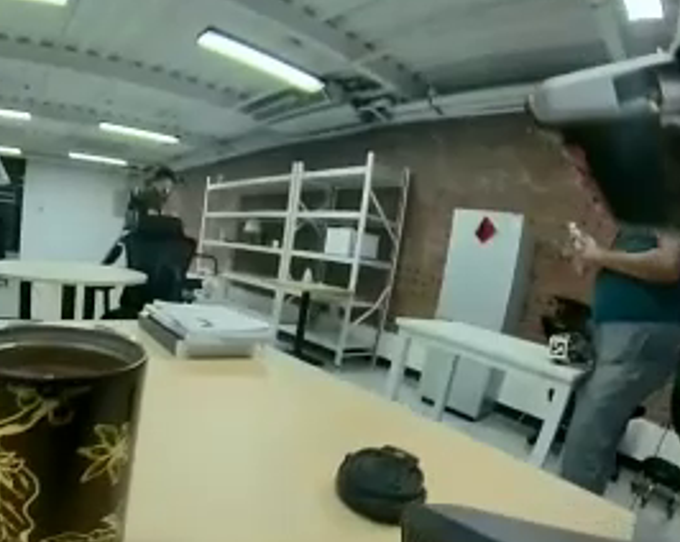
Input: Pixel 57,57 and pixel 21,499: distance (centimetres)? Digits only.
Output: 417.9
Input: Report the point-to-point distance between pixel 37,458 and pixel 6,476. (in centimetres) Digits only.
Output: 1.8
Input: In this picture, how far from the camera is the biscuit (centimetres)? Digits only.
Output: not in the image
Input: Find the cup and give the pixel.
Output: 49,487
